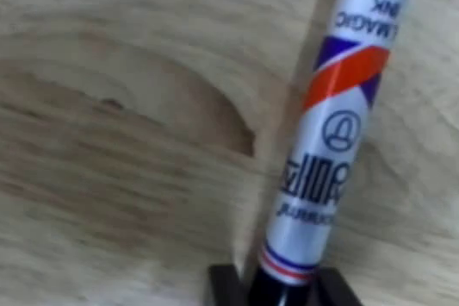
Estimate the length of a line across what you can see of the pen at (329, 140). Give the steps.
Physical span: about 1.5 cm
Edge pixels: (296, 130), (357, 150)
Span in the image = sqrt((357 - 296)^2 + (150 - 130)^2) = 64 px
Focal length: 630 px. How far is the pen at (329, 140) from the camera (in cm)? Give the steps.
Distance from the camera = focal length * physical span / span in the image = 630 * 1.5 / 64 = 14.8 cm
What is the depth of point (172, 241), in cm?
16.6
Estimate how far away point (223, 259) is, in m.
0.17
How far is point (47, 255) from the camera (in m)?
0.16
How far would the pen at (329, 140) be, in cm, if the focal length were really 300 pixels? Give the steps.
Distance from the camera = focal length * physical span / span in the image = 300 * 1.5 / 64 = 7.0 cm
